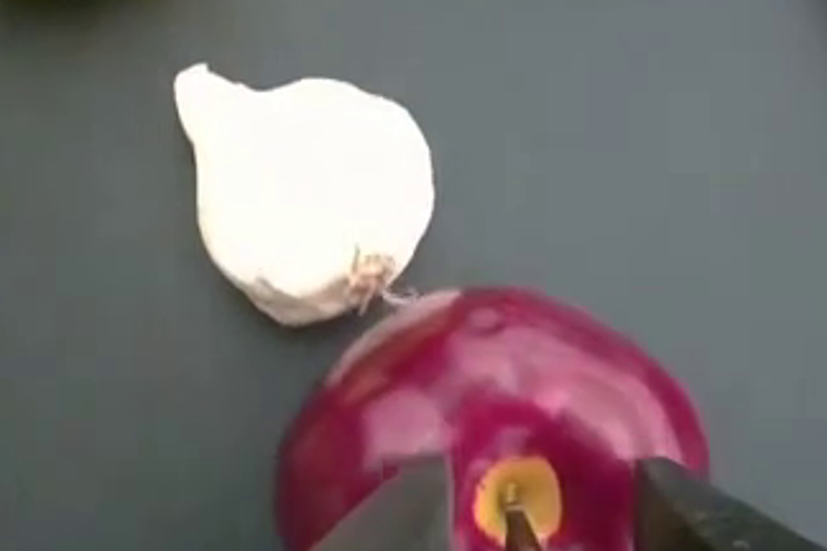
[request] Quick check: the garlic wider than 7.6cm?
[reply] No
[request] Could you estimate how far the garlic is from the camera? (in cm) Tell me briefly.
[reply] I'd say 15.6cm.
